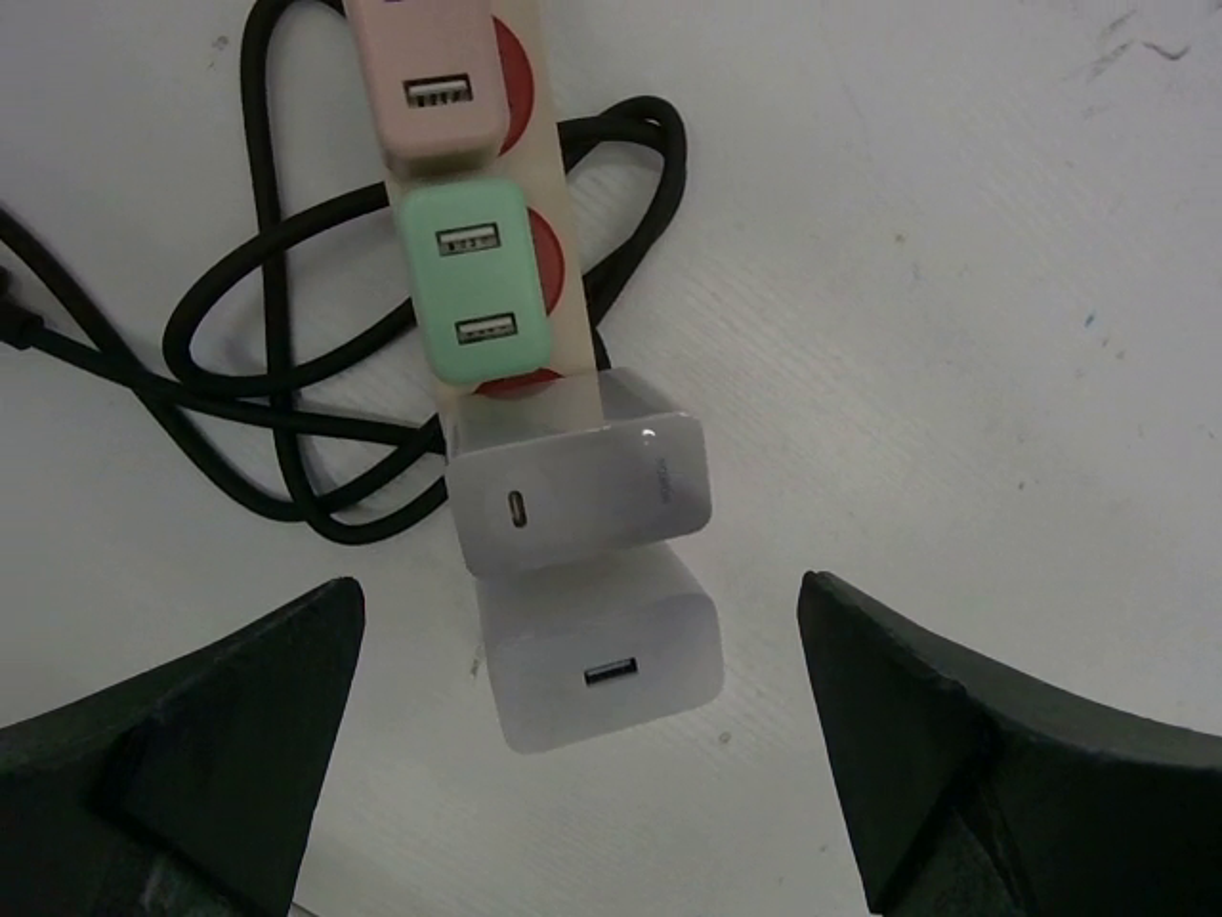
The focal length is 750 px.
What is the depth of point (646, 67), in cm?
23.2
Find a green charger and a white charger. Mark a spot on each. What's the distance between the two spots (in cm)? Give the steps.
Green charger: pixel (464, 230), depth ≈ 14.8 cm
White charger: pixel (575, 469), depth ≈ 15.4 cm
Offset in the image plane ≈ 5.2 cm
Depth offset = 15.4 - 14.8 = 0.6 cm
Distance = √(offset in the image plane² + depth offset²) = √(5.2² + 0.6²) = 5.2 cm
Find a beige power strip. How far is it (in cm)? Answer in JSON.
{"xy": [531, 161], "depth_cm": 19.0}
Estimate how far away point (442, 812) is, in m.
0.27
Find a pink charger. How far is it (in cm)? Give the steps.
Pixel: (430, 58)
Edge pixels: (368, 91), (500, 70)
Span in pixels = √((500 - 368)² + (91 - 70)²) = 134 px
Physical span ≈ 2.5 cm
Depth = focal length × physical span / span in pixels = 750 × 2.5 / 134 = 14.0 cm
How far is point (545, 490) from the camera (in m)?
0.15
